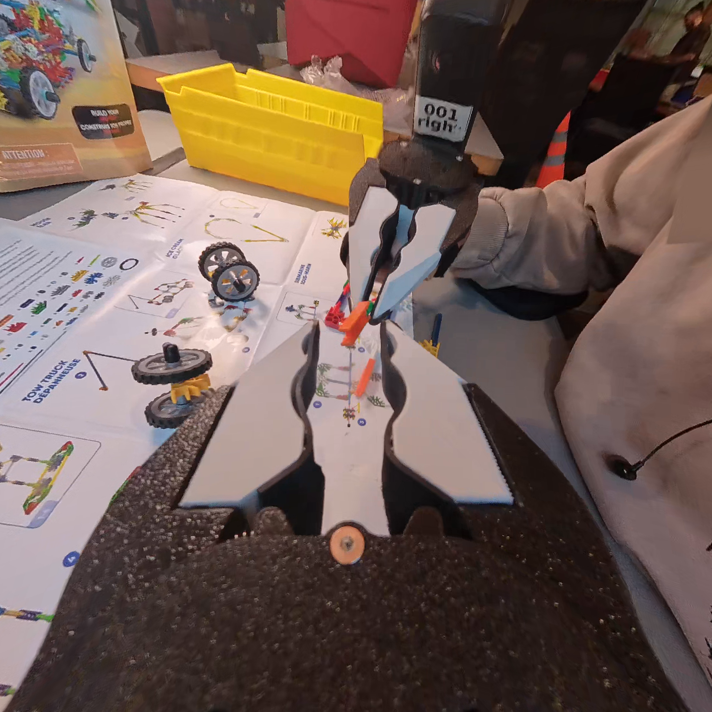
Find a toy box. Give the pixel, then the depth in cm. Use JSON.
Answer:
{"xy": [58, 96], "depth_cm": 33.3}

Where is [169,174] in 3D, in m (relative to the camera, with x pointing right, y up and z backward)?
(-0.278, 0.270, -0.445)

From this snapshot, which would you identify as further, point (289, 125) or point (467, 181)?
point (289, 125)

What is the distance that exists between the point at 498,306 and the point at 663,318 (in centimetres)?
15.6

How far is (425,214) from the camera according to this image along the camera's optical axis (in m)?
0.204

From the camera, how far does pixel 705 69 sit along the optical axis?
11.386 ft

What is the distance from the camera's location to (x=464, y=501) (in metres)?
0.063

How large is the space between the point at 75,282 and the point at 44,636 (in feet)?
0.882

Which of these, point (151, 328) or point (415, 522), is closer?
point (415, 522)

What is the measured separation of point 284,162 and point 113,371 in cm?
37.5

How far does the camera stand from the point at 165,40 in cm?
213.6

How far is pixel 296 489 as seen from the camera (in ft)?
0.230

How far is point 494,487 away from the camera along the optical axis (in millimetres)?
66

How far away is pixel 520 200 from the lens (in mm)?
319

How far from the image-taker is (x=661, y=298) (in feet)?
0.757

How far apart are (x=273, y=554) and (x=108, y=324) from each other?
290mm

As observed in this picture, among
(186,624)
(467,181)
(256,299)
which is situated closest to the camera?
(186,624)

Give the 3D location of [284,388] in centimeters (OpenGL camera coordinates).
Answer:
(-2.2, -1.0, -9.3)

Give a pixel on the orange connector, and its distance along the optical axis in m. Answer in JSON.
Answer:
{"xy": [353, 323], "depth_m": 0.166}
